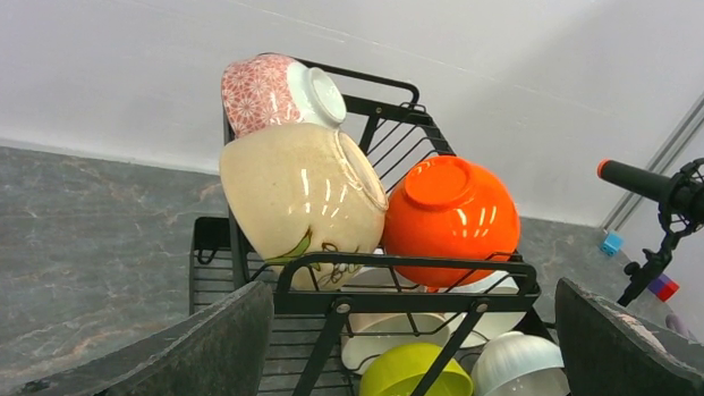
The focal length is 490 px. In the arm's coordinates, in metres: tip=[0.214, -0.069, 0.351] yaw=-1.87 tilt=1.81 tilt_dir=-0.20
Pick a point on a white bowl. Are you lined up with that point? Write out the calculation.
White bowl: at (501, 379)
Going straight down, the gripper lands: below the picture
Offset right in the picture: about 0.185 m
Offset up in the picture: about 0.191 m
Picture right, in the arm's axes = (cos(yaw), sin(yaw)) = (cos(-1.87), sin(-1.87)) = (-0.295, -0.956)
Picture up, in the arm's axes = (-sin(yaw), cos(yaw)) = (0.956, -0.295)
Move = offset right * picture right + offset up * picture up = 0.185 * (-0.295, -0.956) + 0.191 * (0.956, -0.295) = (0.128, -0.233) m
Goal = tip + move = (0.214, -0.069) + (0.128, -0.233) = (0.342, -0.302) m
Distance to move = sqrt(0.128^2 + (-0.233)^2) = 0.266 m
Lined up (within 0.02 m)? 0.266 >= 0.02, so no
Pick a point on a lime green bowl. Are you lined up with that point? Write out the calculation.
Lime green bowl: at (395, 371)
Going straight down, the gripper lands: below the picture
Offset right in the picture: about 0.078 m
Offset up in the picture: about 0.173 m
Picture right, in the arm's axes = (cos(yaw), sin(yaw)) = (cos(-1.87), sin(-1.87)) = (-0.295, -0.956)
Picture up, in the arm's axes = (-sin(yaw), cos(yaw)) = (0.956, -0.295)
Move = offset right * picture right + offset up * picture up = 0.078 * (-0.295, -0.956) + 0.173 * (0.956, -0.295) = (0.142, -0.126) m
Goal = tip + move = (0.214, -0.069) + (0.142, -0.126) = (0.356, -0.195) m
Distance to move = sqrt(0.142^2 + (-0.126)^2) = 0.190 m
Lined up (within 0.02 m)? 0.190 >= 0.02, so no
